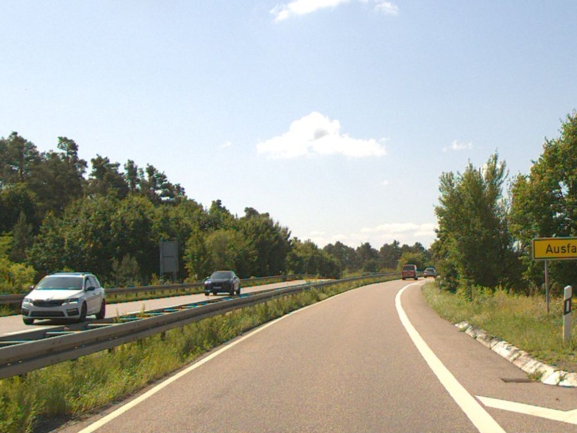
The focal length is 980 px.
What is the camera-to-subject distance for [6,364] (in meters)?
9.85

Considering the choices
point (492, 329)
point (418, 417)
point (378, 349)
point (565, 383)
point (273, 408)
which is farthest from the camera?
point (492, 329)

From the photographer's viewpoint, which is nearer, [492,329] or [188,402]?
[188,402]

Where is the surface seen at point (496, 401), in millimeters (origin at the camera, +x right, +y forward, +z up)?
(2493, 11566, -2117)

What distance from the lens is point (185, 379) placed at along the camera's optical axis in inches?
575

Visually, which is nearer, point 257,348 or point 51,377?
point 51,377

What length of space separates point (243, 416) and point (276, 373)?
4.49 meters

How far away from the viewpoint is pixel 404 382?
45.0 ft

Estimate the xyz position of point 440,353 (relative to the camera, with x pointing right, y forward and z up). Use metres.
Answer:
(2.86, 18.28, -2.47)

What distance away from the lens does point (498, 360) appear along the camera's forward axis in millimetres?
16662

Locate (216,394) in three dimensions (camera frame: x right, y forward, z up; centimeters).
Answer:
(-93, 1285, -221)

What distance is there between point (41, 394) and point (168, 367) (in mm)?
4544

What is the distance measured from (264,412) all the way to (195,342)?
8621 millimetres

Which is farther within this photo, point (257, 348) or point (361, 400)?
point (257, 348)

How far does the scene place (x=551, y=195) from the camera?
1316 inches

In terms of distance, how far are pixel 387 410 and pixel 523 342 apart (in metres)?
6.90

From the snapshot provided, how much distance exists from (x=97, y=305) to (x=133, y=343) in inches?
684

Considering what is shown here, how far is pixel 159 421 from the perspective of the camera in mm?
10579

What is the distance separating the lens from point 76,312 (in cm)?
3067

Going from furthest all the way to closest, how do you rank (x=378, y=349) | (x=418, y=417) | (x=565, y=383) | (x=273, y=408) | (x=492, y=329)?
1. (x=492, y=329)
2. (x=378, y=349)
3. (x=565, y=383)
4. (x=273, y=408)
5. (x=418, y=417)

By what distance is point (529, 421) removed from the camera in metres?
9.99

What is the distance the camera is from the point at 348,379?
14.2 m

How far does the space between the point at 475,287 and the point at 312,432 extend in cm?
3563
